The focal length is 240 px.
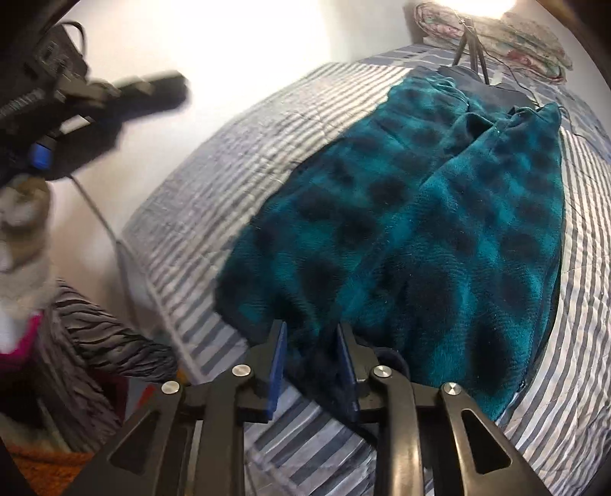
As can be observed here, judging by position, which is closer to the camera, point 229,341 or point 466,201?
point 466,201

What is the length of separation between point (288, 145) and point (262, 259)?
219 millimetres

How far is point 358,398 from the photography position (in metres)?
0.067

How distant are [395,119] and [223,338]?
330mm

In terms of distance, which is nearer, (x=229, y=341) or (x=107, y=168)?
(x=229, y=341)

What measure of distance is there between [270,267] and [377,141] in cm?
19.1

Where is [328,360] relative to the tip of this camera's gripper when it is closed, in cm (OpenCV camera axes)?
(1.6, 2.3, 0.4)

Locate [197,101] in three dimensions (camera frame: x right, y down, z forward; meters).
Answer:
(-0.222, -0.349, 0.390)

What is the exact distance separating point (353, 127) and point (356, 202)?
0.142 meters

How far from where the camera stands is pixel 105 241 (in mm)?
390

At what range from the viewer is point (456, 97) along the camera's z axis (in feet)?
0.741

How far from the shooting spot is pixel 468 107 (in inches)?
8.49

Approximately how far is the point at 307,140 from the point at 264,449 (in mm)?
376

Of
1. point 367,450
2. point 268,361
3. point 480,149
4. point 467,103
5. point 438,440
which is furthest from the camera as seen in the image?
point 467,103

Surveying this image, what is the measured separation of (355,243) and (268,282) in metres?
0.073

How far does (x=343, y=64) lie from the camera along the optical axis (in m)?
0.489

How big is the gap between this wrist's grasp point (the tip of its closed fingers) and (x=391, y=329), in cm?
5.4

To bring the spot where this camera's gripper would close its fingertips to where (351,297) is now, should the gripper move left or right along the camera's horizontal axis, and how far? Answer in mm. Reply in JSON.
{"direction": "right", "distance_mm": 32}

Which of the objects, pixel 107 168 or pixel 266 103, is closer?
pixel 107 168

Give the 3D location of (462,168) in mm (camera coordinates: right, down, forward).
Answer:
(145, -84, 163)

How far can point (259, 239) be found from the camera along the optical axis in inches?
7.98

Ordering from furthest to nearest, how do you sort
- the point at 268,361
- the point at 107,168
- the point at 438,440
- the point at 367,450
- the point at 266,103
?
the point at 266,103
the point at 107,168
the point at 367,450
the point at 268,361
the point at 438,440

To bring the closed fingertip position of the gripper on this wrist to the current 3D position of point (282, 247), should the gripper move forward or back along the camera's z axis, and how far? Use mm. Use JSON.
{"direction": "forward", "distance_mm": 62}

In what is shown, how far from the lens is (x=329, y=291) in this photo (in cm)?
16.0

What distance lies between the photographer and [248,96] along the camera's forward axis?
0.456 m

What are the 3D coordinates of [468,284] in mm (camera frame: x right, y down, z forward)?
(108, 15, 124)

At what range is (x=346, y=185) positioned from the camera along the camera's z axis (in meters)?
0.214
